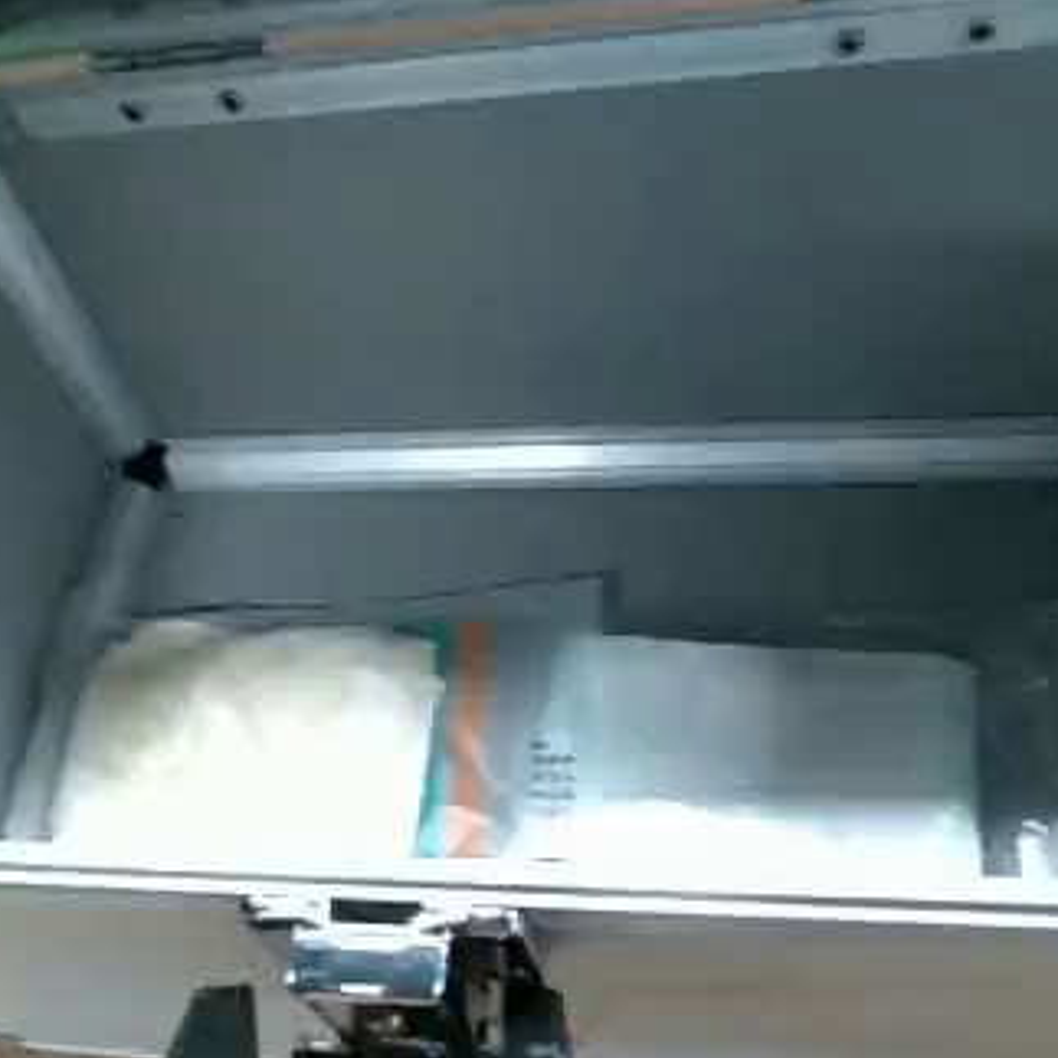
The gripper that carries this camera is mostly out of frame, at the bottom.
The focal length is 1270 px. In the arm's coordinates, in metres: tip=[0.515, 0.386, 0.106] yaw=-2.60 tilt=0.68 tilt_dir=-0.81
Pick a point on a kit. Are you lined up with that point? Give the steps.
Kit: pixel (545, 266)
Going straight down, the gripper lands at: (380, 1045)
Offset right in the image: about 0.024 m
Offset up in the image: about 0.163 m
Image right, in the arm's axes = (cos(yaw), sin(yaw)) = (cos(-2.60), sin(-2.60)) = (-0.857, -0.516)
Image up, in the arm's axes = (-sin(yaw), cos(yaw)) = (0.516, -0.857)
Move = offset right * image right + offset up * image up = 0.024 * (-0.857, -0.516) + 0.163 * (0.516, -0.857) = (0.064, -0.152) m
Target = tip + move = (0.515, 0.386) + (0.064, -0.152) = (0.579, 0.234) m
Length of the move = sqrt(0.064^2 + (-0.152)^2) = 0.165 m
Lined up (within 0.02 m)? 0.165 >= 0.02, so no
